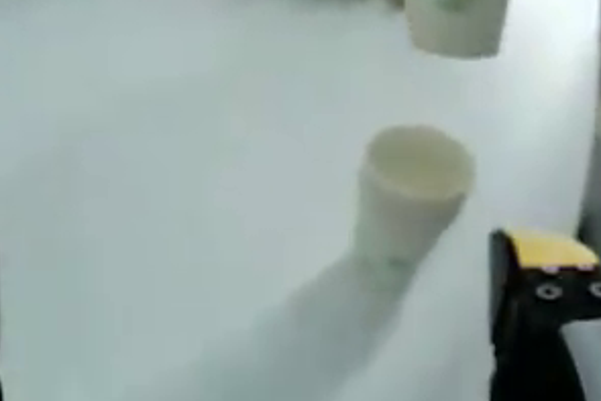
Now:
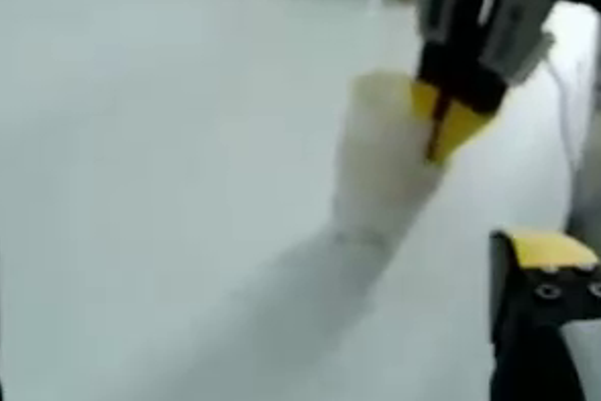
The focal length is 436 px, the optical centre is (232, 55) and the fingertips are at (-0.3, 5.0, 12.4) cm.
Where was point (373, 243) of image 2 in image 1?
[398, 266]
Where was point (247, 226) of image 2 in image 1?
[268, 255]
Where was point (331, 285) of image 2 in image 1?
[354, 312]
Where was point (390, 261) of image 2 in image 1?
[411, 280]
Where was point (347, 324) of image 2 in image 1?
[370, 350]
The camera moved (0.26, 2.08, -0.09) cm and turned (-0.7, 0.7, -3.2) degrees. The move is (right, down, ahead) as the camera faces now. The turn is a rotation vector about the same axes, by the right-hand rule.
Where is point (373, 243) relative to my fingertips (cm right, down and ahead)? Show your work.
Match in image 1: (398, 266)
Lens distortion: too large to triangulate
Depth by eye ≈ 28.2 cm
Right of the camera ≈ 10.2 cm
Down from the camera ≈ 13.6 cm
Offset = (right, down, depth) − fingertips = (10.2, 13.6, 28.2) − (-0.3, 5.0, 12.4) = (10.5, 8.6, 15.8) cm
Between the fingers? no
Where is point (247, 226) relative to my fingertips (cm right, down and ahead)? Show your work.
Match in image 1: (268, 255)
Lens distortion: too large to triangulate
Depth by eye ≈ 31.1 cm
Right of the camera ≈ 1.1 cm
Down from the camera ≈ 13.0 cm
Offset = (right, down, depth) − fingertips = (1.1, 13.0, 31.1) − (-0.3, 5.0, 12.4) = (1.4, 8.0, 18.7) cm
Between the fingers? no
